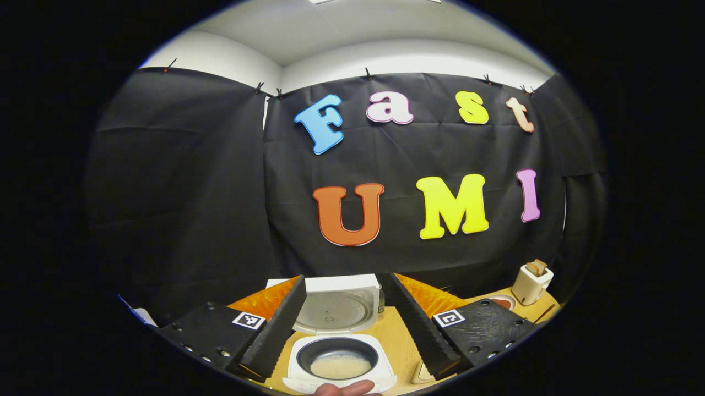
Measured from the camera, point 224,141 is 616mm away.
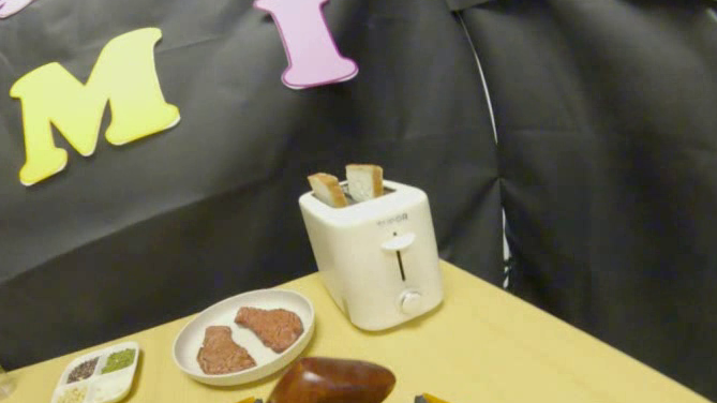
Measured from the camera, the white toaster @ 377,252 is 344mm away.
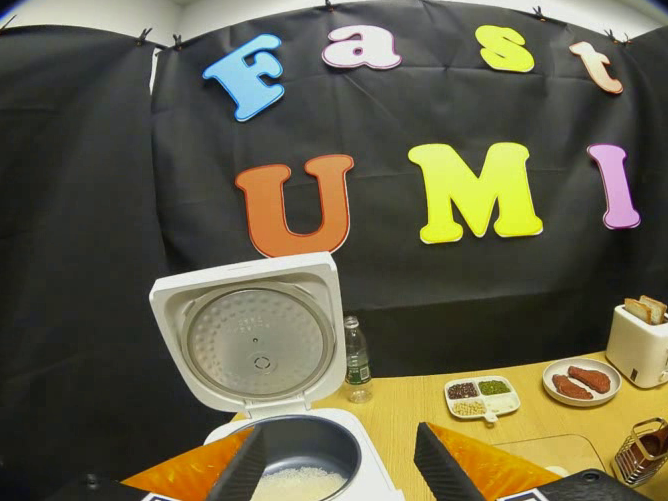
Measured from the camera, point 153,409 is 667mm away.
